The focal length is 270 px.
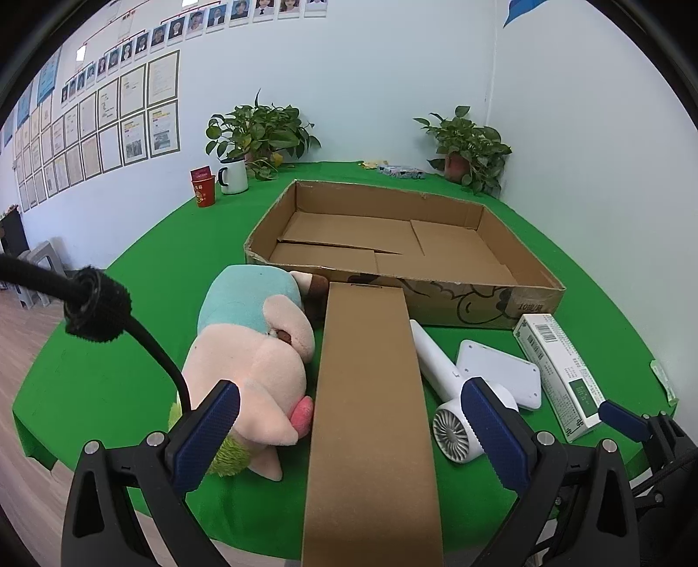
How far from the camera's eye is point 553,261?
2.052ft

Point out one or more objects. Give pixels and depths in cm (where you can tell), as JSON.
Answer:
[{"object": "white hair dryer", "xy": [454, 401]}, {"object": "small packet", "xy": [402, 170]}, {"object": "red cup", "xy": [204, 188], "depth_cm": 68.4}, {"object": "white-and-green carton", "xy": [563, 371], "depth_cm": 24.0}, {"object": "green tablecloth", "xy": [131, 349], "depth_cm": 27.5}, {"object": "white mug", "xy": [234, 175], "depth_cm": 77.6}]

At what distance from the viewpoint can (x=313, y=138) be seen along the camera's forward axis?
1.246 meters

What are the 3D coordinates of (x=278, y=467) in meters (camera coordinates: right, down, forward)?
(-0.059, 0.143, 0.186)

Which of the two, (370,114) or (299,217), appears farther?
(370,114)

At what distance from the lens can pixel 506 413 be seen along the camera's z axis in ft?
0.257

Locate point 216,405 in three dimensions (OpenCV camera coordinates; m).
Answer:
(-0.052, 0.042, 0.089)

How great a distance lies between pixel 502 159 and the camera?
1033 millimetres

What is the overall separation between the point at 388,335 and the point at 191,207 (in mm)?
792

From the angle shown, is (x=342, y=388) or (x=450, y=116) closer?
(x=342, y=388)

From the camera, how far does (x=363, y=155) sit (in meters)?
1.320

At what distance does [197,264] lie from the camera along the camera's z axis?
446 mm

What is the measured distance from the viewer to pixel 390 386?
198 millimetres

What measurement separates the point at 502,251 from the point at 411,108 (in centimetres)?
109.6

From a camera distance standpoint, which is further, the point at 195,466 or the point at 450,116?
the point at 450,116

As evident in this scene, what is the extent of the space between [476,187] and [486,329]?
1.016 metres

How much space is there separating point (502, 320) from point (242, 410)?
0.344 meters

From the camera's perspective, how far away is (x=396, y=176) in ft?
3.722
